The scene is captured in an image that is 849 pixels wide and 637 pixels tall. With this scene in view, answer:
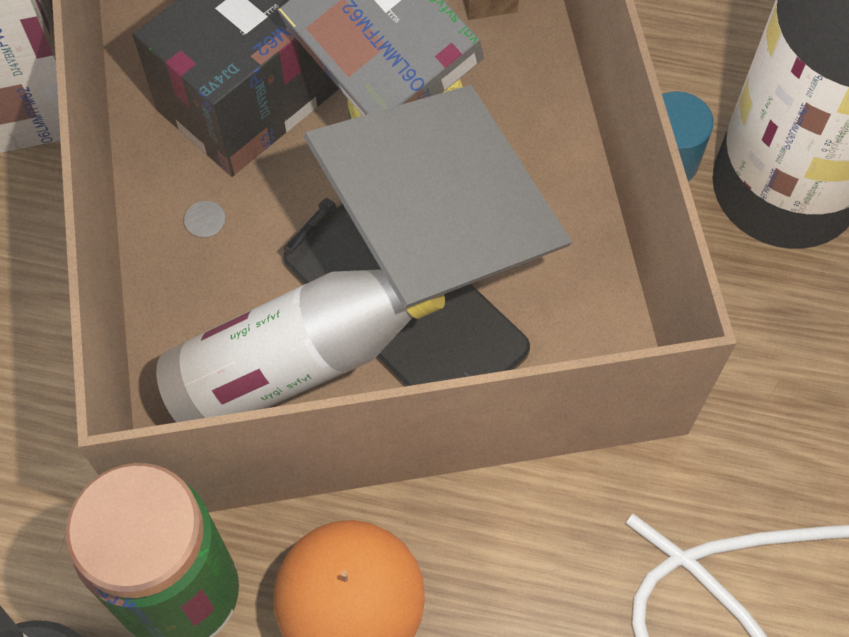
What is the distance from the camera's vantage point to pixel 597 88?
77.0cm

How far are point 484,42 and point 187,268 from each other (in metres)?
0.236

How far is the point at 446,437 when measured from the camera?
0.640 metres

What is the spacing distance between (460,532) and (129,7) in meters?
0.399

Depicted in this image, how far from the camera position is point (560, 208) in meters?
0.759

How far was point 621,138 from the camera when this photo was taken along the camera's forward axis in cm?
73.1

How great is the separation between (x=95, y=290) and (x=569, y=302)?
26.1cm

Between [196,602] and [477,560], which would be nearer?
[196,602]

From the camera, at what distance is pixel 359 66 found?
2.238 feet

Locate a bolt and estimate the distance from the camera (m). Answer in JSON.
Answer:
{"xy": [311, 224], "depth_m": 0.733}

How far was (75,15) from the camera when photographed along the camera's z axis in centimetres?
71.8

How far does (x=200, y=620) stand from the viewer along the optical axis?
2.013 feet

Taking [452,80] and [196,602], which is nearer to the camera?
[196,602]

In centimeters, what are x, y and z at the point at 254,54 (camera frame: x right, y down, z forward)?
(-9.4, -14.5, 71.3)

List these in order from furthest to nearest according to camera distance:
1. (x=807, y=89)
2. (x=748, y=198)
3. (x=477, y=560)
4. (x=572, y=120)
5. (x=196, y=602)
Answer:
(x=572, y=120)
(x=748, y=198)
(x=477, y=560)
(x=807, y=89)
(x=196, y=602)

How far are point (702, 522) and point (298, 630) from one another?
22.3 centimetres

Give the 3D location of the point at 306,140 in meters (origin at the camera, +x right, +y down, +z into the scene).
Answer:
(-0.058, -0.088, 0.638)

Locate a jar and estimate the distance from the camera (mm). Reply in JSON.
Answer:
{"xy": [152, 553], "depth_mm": 550}

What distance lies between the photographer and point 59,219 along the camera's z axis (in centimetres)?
75.9
